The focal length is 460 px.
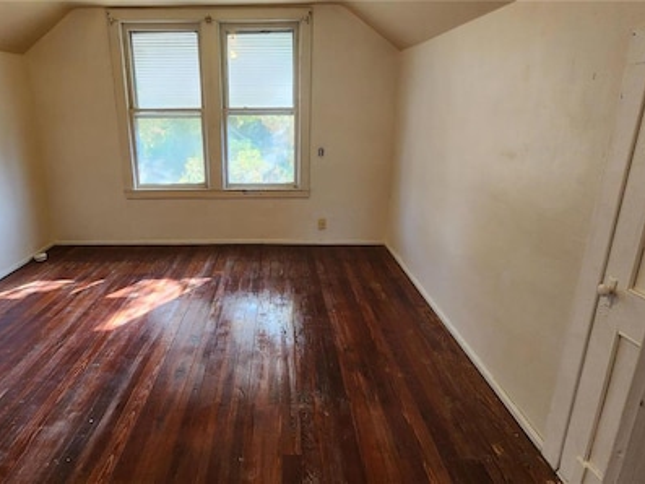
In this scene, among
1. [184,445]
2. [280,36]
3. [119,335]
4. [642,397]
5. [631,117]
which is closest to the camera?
[642,397]

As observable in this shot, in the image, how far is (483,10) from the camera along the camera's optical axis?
259 centimetres

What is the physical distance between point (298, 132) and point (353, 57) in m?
0.85

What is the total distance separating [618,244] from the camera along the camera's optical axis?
5.30 feet

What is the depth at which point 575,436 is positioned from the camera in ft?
6.04

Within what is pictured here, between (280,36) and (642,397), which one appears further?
(280,36)

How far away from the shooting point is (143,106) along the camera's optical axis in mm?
4327

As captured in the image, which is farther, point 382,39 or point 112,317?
point 382,39

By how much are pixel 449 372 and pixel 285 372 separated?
2.96 feet

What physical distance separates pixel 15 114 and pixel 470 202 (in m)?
3.86

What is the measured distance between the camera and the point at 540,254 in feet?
6.86

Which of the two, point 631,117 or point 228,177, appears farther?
point 228,177

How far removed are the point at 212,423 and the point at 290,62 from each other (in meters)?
3.43

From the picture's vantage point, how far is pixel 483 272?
2673 millimetres

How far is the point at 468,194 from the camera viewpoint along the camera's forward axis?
9.49ft

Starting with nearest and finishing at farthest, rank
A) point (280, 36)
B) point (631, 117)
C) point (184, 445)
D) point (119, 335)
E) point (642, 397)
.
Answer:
point (642, 397) < point (631, 117) < point (184, 445) < point (119, 335) < point (280, 36)

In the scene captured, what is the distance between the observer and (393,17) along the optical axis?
358cm

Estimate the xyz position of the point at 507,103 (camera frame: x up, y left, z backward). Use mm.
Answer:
(694, -909, -2417)

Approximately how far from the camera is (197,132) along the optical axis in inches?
175

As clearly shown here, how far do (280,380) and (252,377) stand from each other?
15cm

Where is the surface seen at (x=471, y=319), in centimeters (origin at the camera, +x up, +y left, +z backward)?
(-45, -86, -281)

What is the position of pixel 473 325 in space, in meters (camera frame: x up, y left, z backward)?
(-0.48, -0.86, -2.78)

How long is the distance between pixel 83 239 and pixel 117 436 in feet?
10.6
